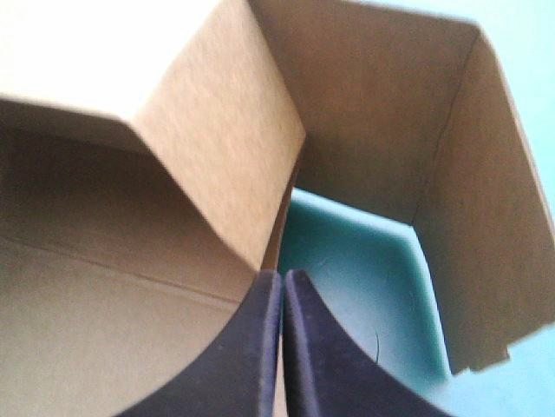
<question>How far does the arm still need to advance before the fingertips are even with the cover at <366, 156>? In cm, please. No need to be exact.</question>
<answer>16 cm.</answer>
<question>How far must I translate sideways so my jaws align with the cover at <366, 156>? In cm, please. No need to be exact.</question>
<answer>5 cm to the right.</answer>
